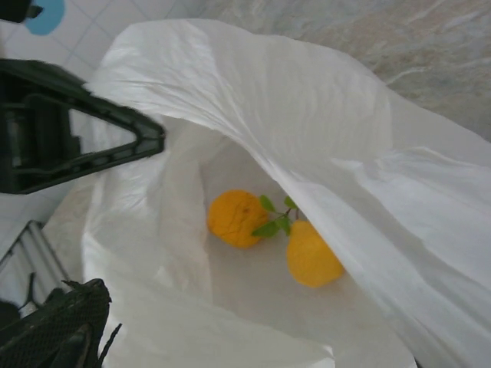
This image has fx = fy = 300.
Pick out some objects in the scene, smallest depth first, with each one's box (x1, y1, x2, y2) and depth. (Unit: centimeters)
- yellow lemon: [286, 220, 344, 288]; 26.5 cm
- yellow lemon: [207, 190, 269, 248]; 32.9 cm

